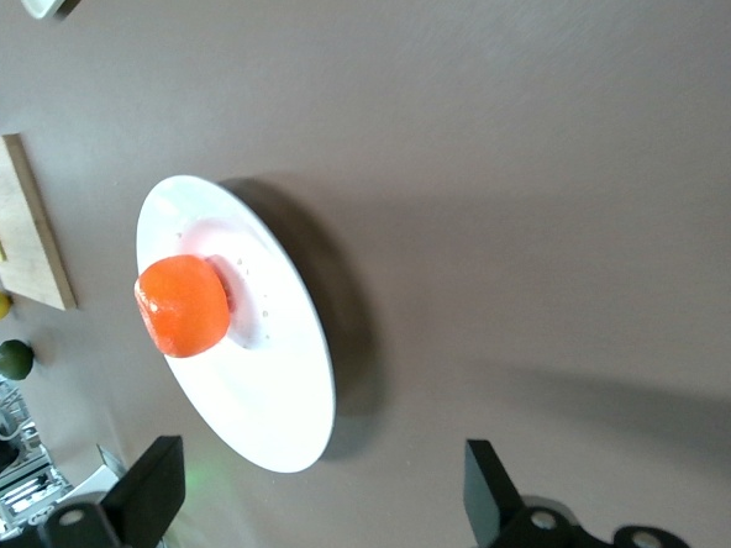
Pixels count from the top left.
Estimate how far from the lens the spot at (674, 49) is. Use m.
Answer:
Around 0.147 m.
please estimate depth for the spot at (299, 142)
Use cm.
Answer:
The spot at (299, 142) sits about 26.5 cm away.
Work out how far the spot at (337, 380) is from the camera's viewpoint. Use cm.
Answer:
It's about 31.0 cm away.
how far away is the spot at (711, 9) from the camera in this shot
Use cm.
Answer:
13.9 cm or so.
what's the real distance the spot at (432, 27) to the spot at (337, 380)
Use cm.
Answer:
Approximately 21.0 cm.
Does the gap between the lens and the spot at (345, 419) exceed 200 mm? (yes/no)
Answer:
Yes
